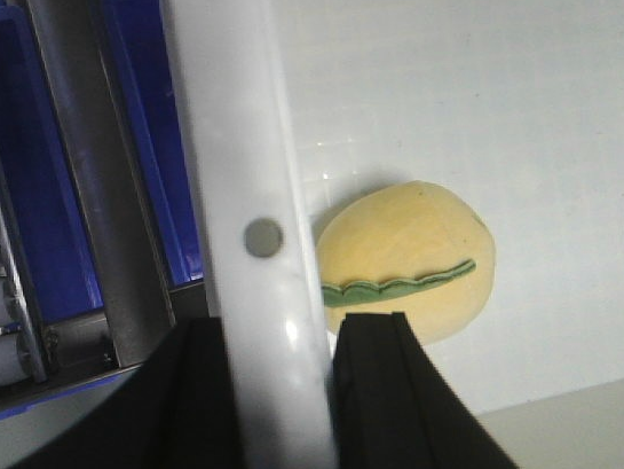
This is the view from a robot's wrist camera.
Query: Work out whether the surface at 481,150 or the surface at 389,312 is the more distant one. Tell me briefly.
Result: The surface at 481,150 is deeper.
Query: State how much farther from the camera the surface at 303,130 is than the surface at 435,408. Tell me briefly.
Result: Approximately 0.219 meters.
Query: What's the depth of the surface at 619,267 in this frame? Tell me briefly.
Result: It's 0.344 meters away.
